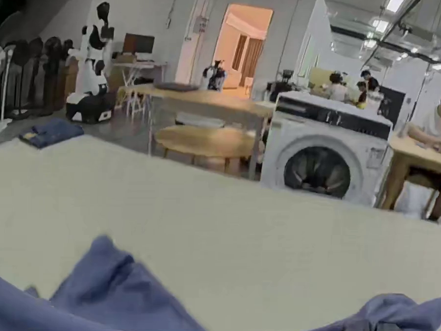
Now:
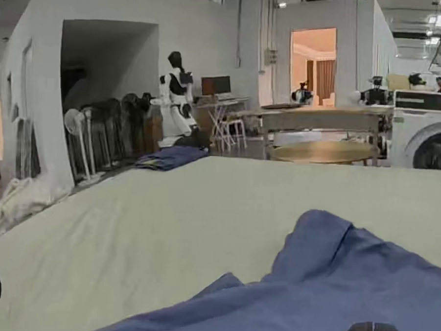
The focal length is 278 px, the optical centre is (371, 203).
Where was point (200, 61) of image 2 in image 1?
[130, 15]
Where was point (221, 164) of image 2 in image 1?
[90, 148]
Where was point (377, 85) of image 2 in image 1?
[285, 78]
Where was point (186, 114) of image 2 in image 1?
[98, 71]
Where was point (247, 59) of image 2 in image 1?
[177, 22]
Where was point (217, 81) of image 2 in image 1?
[141, 40]
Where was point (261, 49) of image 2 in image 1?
[193, 15]
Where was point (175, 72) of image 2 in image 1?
[99, 24]
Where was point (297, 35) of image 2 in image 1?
[234, 8]
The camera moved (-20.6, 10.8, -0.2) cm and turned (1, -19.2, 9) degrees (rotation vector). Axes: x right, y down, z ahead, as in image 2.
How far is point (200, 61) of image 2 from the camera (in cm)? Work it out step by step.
Match in image 1: (130, 15)
Lens distortion: too large to triangulate
Depth ≈ 437.1 cm
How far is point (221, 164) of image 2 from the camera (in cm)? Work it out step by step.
Match in image 1: (90, 148)
Lens distortion: too large to triangulate
Depth ≈ 97.1 cm
